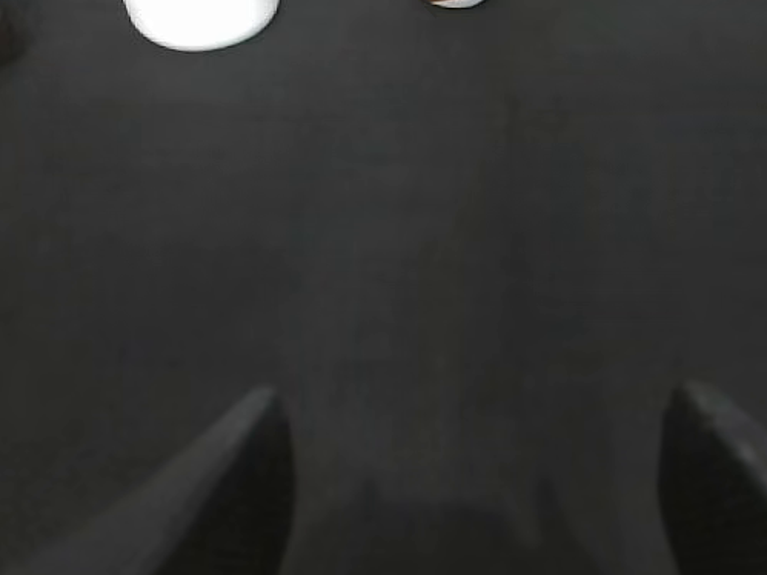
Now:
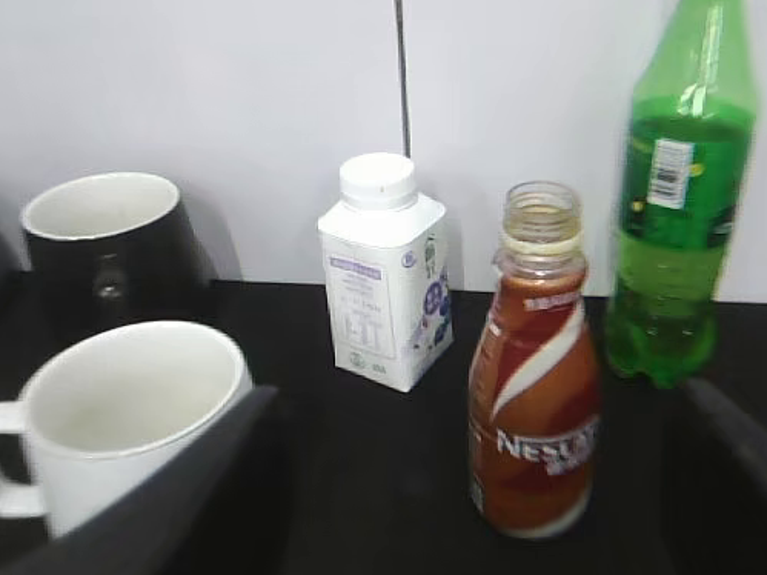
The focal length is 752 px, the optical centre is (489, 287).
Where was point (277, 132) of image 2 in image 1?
out of view
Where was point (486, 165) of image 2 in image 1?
out of view
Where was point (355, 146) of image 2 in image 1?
out of view
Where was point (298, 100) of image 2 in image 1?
out of view
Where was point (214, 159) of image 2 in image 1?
out of view
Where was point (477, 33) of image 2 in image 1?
out of view
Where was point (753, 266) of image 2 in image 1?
out of view
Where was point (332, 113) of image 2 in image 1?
out of view
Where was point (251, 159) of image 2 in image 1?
out of view
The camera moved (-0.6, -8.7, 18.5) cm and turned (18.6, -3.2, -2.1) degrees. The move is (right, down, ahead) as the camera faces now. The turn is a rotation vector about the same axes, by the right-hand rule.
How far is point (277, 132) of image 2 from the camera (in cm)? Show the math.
Same point in image 1: out of view, so can't triangulate
Depth by eye ≈ 49.5 cm
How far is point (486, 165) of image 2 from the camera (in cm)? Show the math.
Same point in image 1: out of view, so can't triangulate
Depth by eye ≈ 48.1 cm
